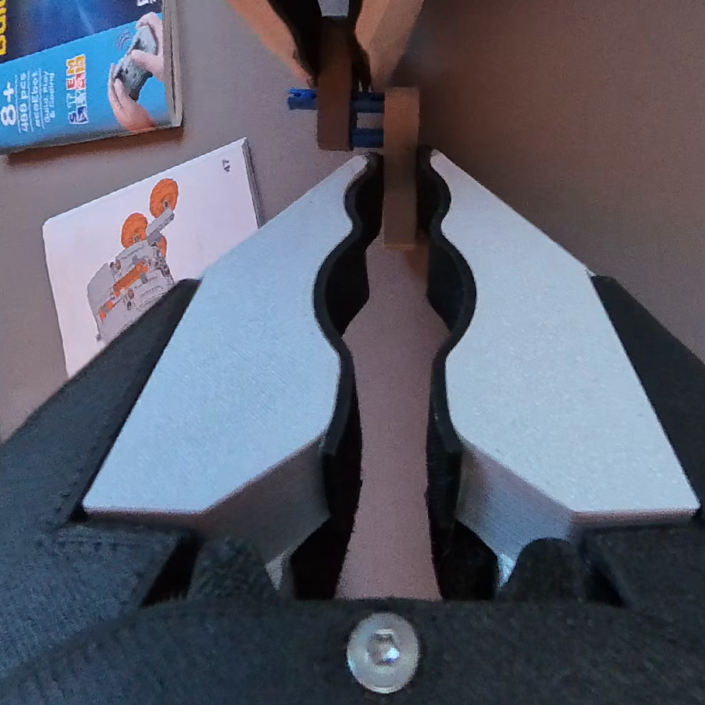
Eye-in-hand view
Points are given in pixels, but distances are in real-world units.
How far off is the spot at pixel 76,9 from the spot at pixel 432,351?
7.2 inches

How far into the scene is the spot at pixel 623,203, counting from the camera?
4.8 inches

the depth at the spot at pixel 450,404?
3.1 inches

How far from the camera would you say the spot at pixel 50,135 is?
9.4 inches

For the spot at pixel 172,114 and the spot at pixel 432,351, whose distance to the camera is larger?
the spot at pixel 172,114

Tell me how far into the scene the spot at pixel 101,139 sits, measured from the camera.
8.8 inches

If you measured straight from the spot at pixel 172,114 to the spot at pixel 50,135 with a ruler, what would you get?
2.9 inches

